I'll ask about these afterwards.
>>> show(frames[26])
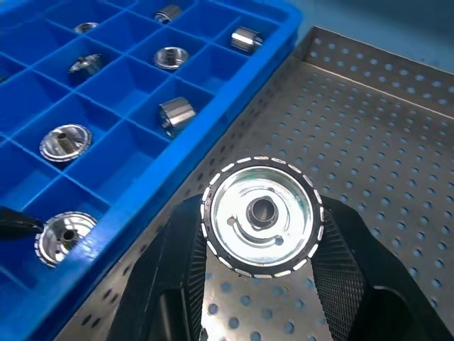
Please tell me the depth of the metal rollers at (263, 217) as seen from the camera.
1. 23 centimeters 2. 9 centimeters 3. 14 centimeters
2
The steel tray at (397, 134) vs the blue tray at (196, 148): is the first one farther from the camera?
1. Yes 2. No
1
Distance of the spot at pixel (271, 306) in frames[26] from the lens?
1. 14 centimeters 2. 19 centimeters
2
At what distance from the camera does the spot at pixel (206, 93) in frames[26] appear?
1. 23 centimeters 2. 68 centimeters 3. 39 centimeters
1
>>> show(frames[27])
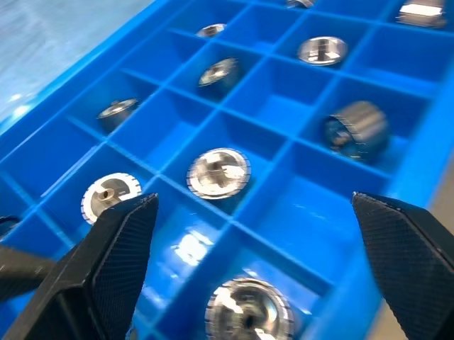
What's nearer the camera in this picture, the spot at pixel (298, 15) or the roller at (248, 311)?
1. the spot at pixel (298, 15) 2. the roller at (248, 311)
2
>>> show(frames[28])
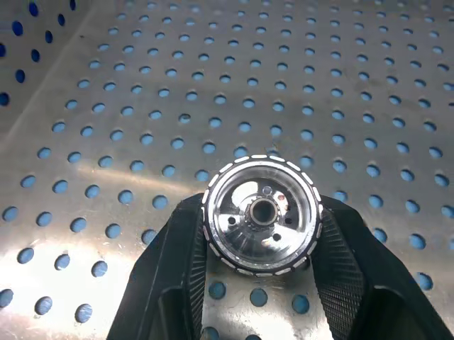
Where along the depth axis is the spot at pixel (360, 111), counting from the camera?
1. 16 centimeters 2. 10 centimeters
1
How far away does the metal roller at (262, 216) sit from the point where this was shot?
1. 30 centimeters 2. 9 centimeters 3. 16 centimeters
2
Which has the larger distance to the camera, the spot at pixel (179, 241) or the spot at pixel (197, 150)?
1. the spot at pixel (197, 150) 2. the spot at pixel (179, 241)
1
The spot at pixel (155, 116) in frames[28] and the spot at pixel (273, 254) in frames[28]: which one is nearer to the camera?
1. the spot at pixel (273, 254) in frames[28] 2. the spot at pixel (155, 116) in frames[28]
1
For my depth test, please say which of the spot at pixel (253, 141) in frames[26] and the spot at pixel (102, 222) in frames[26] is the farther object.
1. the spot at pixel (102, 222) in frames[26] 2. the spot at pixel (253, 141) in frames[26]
2
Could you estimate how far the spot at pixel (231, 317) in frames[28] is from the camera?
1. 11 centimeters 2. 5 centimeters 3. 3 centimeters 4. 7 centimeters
1
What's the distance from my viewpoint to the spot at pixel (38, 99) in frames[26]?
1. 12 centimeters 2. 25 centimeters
2
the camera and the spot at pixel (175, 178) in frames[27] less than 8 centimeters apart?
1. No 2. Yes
1
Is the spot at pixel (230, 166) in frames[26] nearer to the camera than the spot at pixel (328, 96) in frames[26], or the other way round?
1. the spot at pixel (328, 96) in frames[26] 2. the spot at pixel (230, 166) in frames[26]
2
